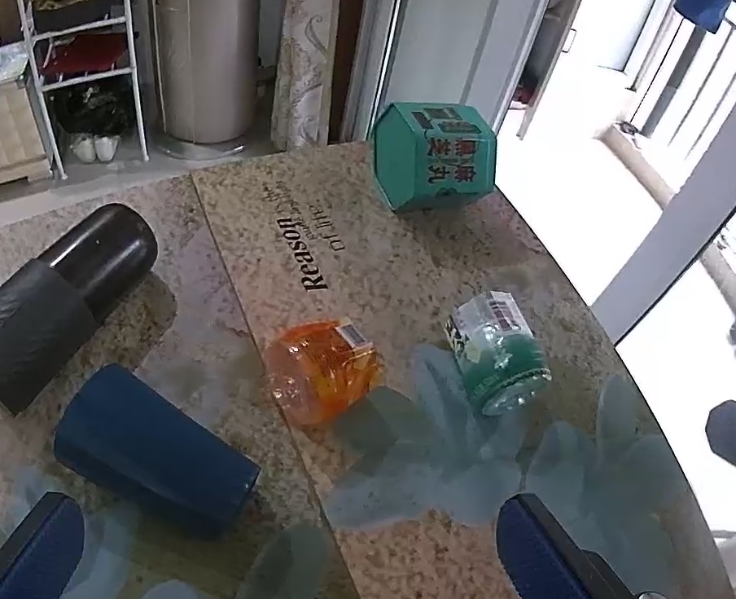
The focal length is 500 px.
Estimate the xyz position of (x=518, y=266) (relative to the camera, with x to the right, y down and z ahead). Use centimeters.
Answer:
(15.2, -3.5, 49.1)

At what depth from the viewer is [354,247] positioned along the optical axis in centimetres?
45.8

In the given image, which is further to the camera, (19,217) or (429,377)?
(19,217)

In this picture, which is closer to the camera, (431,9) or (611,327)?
(611,327)

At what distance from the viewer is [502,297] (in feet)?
1.236

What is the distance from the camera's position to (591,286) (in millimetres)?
1660

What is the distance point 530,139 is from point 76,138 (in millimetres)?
1787

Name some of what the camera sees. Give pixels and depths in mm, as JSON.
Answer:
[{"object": "teal box", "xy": [432, 156], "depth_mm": 435}, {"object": "orange bottle", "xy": [326, 372], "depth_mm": 306}, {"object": "black flask", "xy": [58, 311], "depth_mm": 291}, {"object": "speckled table", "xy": [432, 596], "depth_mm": 290}, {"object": "green-labelled bottle", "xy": [497, 352], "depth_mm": 348}, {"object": "dark blue cup", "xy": [155, 450], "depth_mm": 252}]

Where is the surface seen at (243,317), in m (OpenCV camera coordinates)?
(-0.099, 0.014, 0.390)

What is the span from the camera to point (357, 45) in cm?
147.9

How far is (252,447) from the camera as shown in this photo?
328mm

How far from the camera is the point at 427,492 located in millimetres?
335

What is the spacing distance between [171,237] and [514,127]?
6.193 feet

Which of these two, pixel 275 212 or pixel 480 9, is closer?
pixel 275 212

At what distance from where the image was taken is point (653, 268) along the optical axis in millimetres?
721

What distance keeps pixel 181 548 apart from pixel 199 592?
1.25 inches

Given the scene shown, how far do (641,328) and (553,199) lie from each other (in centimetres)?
120.8

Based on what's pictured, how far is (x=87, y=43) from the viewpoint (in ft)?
4.406
